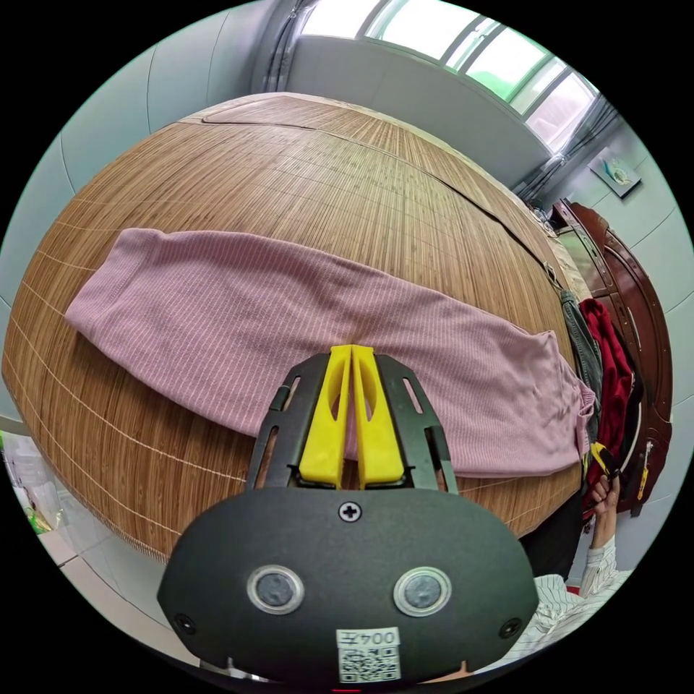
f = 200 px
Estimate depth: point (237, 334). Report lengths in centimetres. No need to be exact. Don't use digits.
Sixteen centimetres
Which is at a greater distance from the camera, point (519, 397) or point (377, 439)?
Point (519, 397)
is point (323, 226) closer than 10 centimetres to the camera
No
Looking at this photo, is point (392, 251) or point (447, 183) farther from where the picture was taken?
Point (447, 183)
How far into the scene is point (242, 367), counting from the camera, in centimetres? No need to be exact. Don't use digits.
Fifteen centimetres
